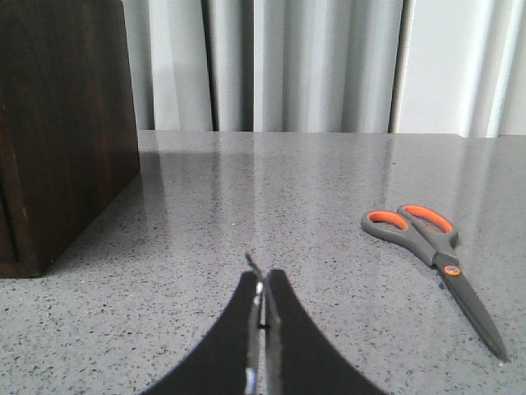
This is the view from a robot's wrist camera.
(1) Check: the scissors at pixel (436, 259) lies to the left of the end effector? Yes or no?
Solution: no
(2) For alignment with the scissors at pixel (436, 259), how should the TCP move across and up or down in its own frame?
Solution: right 134 millimetres and down 91 millimetres
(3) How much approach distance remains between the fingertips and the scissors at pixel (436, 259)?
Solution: around 175 millimetres
